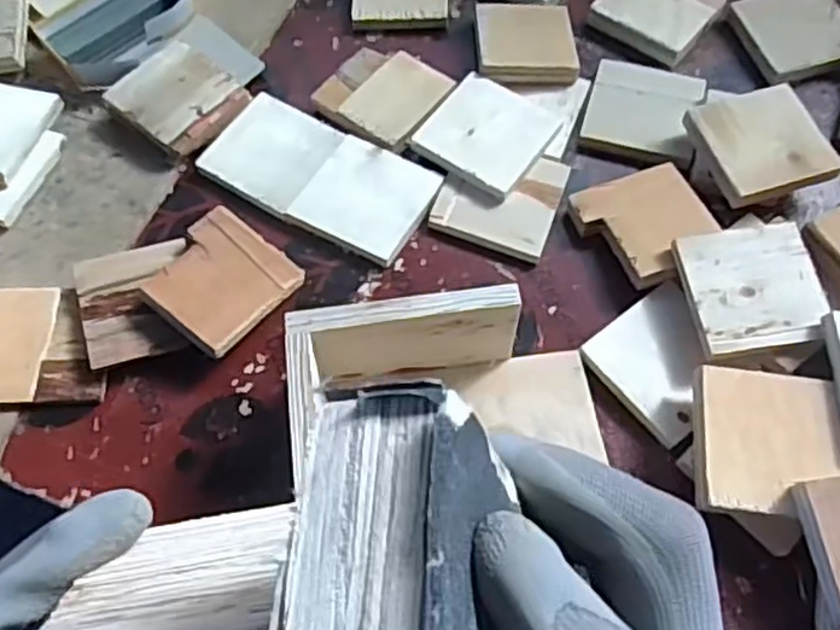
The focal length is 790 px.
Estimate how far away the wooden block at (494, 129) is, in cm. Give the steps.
Edge pixels: (439, 105), (534, 164)
Physical size ≈ 9.0 cm
Size in pixels = √((534 − 439)² + (164 − 105)²) = 112 px
Depth = focal length × physical size ÷ size in pixels = 790 × 9.0 ÷ 112 = 63.5 cm
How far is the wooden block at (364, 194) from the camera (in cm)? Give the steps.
Edge pixels: (315, 173), (420, 224)
Physical size ≈ 9.1 cm
Size in pixels = √((420 − 315)² + (224 − 173)²) = 117 px
Depth = focal length × physical size ÷ size in pixels = 790 × 9.1 ÷ 117 = 61.4 cm
